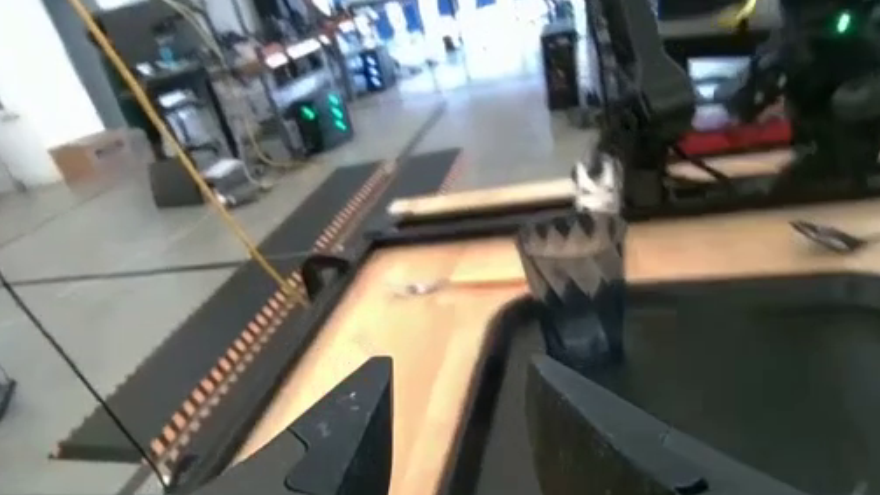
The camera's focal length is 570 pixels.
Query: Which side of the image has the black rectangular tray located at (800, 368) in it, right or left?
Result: Right.
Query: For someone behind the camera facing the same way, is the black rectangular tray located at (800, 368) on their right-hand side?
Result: Yes.
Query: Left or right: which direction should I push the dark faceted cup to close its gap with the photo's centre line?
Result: Left.
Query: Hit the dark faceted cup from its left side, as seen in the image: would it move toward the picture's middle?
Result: No.
